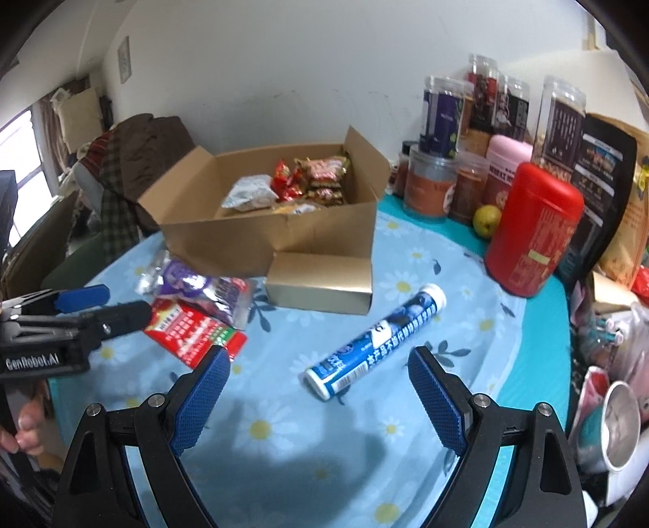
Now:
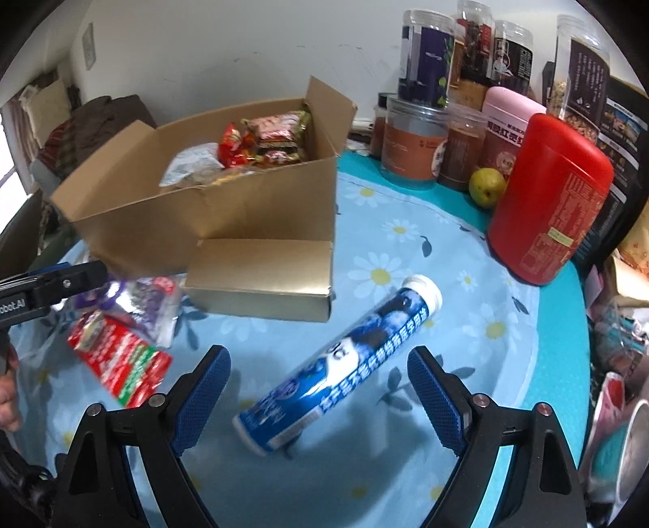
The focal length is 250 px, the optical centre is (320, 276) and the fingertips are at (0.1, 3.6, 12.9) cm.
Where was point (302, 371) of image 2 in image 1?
[355, 340]
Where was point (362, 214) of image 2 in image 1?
[388, 242]
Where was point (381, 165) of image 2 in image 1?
[404, 203]
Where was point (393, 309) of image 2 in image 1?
[413, 303]
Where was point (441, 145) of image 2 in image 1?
[451, 188]
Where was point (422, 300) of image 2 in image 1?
[432, 299]
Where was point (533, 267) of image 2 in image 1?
[518, 281]
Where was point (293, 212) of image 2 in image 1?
[345, 238]
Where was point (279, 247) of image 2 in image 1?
[334, 261]
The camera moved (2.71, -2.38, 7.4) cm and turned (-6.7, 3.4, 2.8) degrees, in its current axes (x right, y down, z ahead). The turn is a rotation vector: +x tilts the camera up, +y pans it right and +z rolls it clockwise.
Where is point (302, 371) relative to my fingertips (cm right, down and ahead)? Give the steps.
Match in image 1: (355, 340)
Lens distortion: small
With the camera's turn undone = (355, 340) rotated by (6.7, -3.4, -2.8) degrees = (342, 308)
Disparity in y = 308 - 371 = -63 px
Pixels from centre = 308 - 276 = 32 px
Depth = (focal length * move down - pixels from centre * move ahead) / disparity = (250 * (-2.38) - 32 * 7.4) / (-63) = (-595 - 236.8) / (-63) = -831.8 / (-63) = 13.2 cm
Right of the camera: about -1.0 cm
Down from the camera: about 5.2 cm
Offset = (right, down, depth) - fingertips = (-1.0, 5.2, 13.2) - (0.1, 3.6, 12.9) = (-1.1, 1.6, 0.3) cm
Between the fingers? maybe
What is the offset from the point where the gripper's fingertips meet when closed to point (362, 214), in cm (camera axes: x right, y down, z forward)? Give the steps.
Match in image 1: (388, 242)
Lens distortion: too large to triangulate
Depth by eye: about 24.6 cm
Right of the camera: about 4.2 cm
Down from the camera: about -6.4 cm
Offset = (right, down, depth) - fingertips = (4.2, -6.4, 24.6) - (0.1, 3.6, 12.9) = (4.1, -10.0, 11.7) cm
Between the fingers? no
